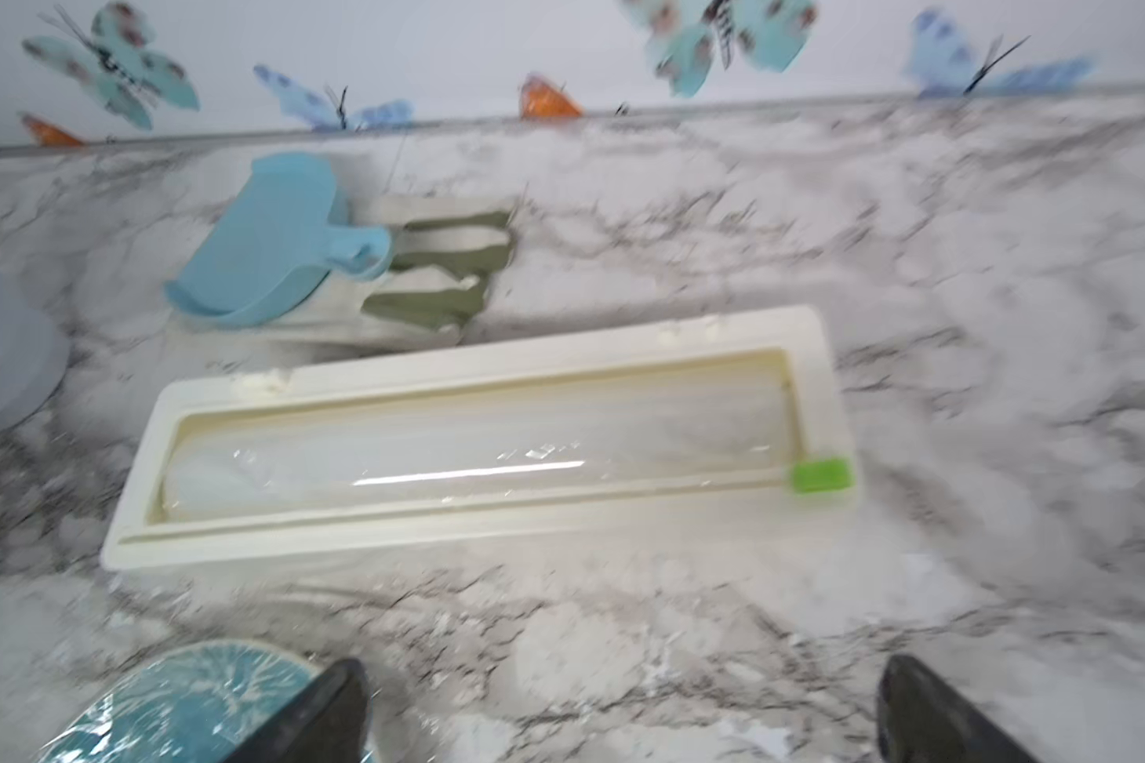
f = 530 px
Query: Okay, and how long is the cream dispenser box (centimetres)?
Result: Approximately 33.7 cm
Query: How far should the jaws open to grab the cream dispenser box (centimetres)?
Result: Approximately 8.9 cm
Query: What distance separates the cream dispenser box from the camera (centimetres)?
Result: Approximately 25.4 cm
